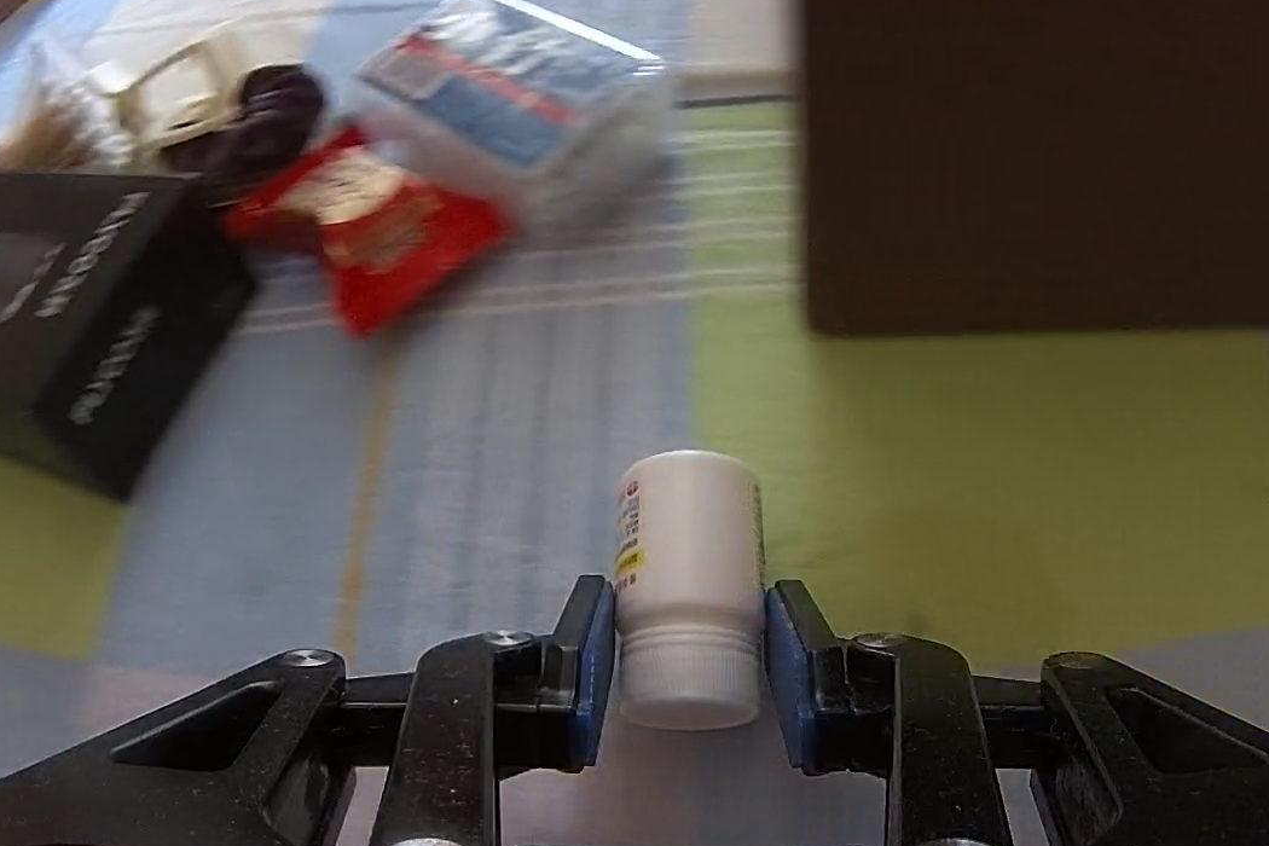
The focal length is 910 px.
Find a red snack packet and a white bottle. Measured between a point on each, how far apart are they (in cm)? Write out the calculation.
Red snack packet: pixel (386, 232), depth ≈ 21.9 cm
White bottle: pixel (688, 571), depth ≈ 13.3 cm
Offset across the image ≈ 10.2 cm
Depth offset = 21.9 - 13.3 = 8.6 cm
Straight-line distance = √(offset across the image² + depth offset²) = √(10.2² + 8.6²) = 13.3 cm
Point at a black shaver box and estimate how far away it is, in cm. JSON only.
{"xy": [50, 314], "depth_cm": 18.5}
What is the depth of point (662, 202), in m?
0.242
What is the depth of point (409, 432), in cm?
20.9
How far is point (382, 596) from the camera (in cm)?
18.5
